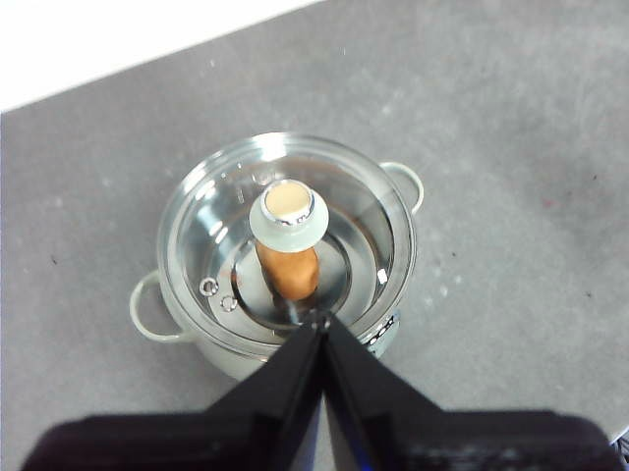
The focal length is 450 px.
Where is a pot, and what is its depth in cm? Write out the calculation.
Position in the image: (221, 303)
Opposite edges: (162, 219), (400, 298)
Apparent span = sqrt((400 - 162)^2 + (298 - 219)^2) = 251 px
Real span: about 23.6 cm
Distance from the camera = focal length * real span / apparent span = 450 * 23.6 / 251 = 42.3 cm
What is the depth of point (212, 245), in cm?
47.1
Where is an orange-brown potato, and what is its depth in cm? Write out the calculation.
Position in the image: (293, 272)
Opposite edges: (265, 270), (318, 275)
Apparent span = sqrt((318 - 265)^2 + (275 - 270)^2) = 53 px
Real span: about 5.6 cm
Distance from the camera = focal length * real span / apparent span = 450 * 5.6 / 53 = 47.5 cm
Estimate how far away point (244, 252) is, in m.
0.521
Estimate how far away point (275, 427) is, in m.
0.069
